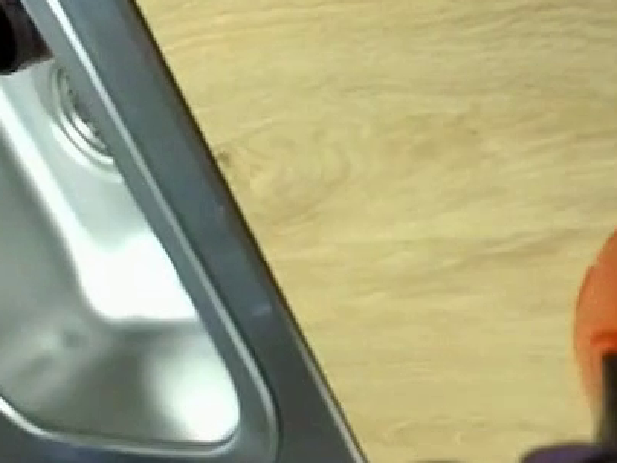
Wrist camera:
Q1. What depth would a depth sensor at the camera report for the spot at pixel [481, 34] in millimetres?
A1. 432

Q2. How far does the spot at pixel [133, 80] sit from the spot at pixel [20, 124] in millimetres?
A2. 341

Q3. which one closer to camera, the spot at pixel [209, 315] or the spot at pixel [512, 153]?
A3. spot at pixel [512, 153]

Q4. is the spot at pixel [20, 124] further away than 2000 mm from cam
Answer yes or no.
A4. no

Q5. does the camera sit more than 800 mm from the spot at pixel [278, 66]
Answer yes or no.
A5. no

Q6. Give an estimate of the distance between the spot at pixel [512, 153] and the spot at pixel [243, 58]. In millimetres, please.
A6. 138

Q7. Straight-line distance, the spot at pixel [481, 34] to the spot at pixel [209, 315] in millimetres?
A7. 293

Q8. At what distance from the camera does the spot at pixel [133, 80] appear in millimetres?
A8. 590

